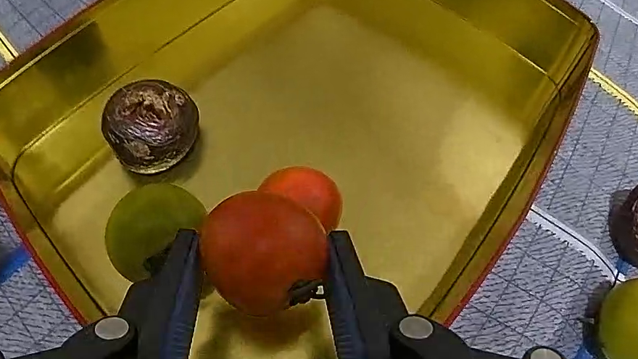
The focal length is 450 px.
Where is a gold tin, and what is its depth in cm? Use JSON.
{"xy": [495, 14], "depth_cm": 21.3}
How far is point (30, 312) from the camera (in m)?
0.150
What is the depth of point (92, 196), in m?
0.179
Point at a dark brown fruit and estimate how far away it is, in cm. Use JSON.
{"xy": [149, 125], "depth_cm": 17.1}
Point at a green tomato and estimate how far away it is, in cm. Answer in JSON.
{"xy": [148, 225], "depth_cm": 13.9}
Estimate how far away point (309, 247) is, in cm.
10.2
